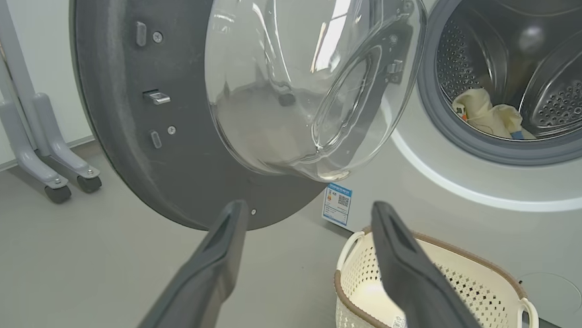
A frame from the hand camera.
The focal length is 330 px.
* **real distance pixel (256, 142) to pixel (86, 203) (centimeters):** 79
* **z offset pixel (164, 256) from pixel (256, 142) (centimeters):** 42
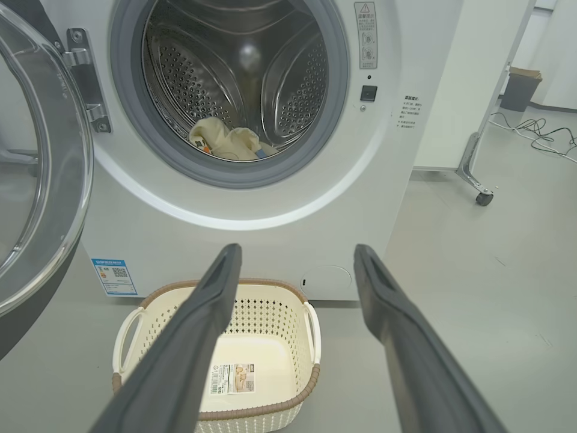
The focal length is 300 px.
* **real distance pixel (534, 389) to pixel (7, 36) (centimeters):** 95
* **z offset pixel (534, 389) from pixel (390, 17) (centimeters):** 19
